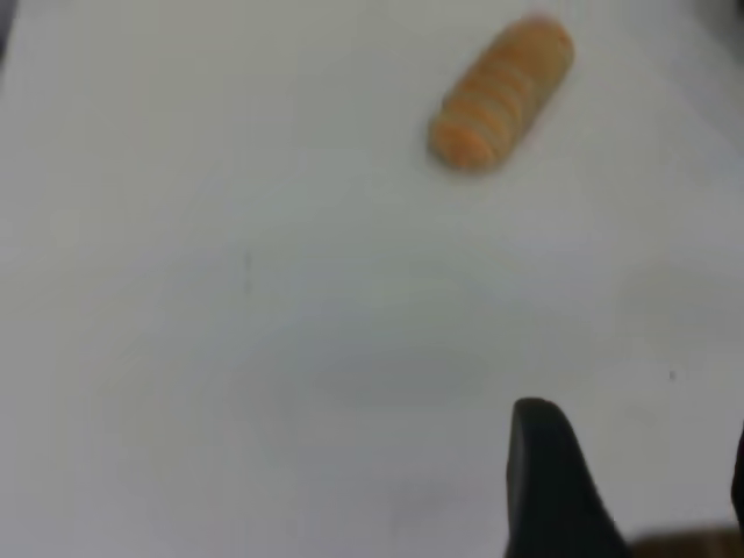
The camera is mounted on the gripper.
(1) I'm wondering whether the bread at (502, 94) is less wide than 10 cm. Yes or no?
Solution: Yes.
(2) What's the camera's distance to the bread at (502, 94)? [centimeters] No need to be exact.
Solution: 52 cm.
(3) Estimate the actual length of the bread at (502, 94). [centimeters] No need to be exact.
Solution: 15 cm.
